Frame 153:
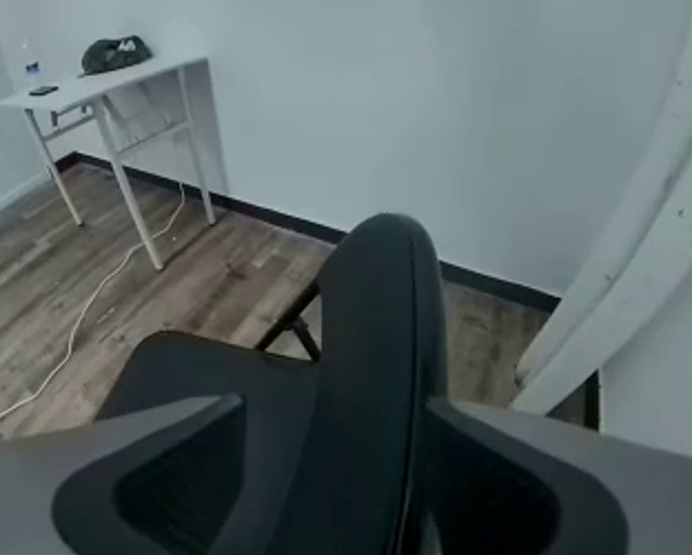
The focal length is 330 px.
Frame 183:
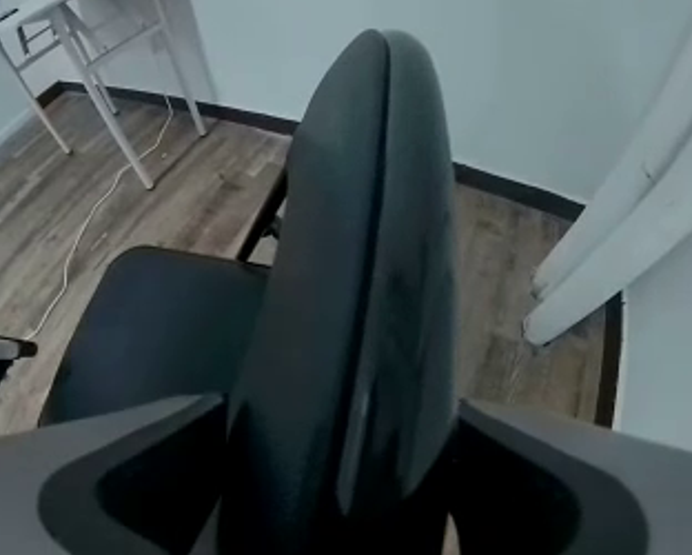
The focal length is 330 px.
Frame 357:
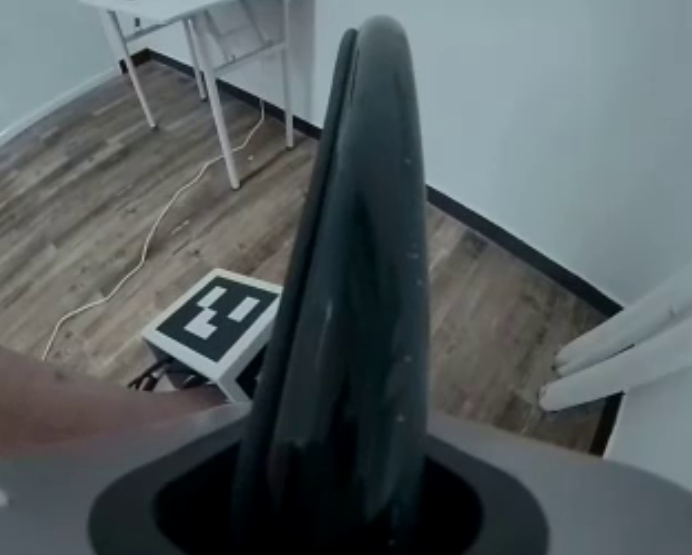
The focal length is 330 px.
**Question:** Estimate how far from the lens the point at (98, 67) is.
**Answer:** 71.6 inches

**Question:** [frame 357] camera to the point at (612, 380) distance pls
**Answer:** 28.0 inches

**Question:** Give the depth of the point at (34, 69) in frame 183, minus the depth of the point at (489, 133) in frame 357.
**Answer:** 21.8 inches

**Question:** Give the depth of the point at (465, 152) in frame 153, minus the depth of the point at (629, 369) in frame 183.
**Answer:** 10.4 inches

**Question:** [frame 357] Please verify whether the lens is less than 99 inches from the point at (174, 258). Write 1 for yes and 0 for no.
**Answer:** 1

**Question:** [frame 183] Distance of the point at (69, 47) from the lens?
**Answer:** 26.1 inches

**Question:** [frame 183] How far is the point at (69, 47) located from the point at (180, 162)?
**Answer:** 25.6 inches

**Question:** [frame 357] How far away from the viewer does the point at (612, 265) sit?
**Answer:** 40.6 inches

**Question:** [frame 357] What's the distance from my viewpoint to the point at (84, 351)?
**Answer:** 39.5 inches

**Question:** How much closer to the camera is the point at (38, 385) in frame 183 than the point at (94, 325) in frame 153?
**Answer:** 11.9 inches

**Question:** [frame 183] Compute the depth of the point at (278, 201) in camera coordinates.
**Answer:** 16.5 inches

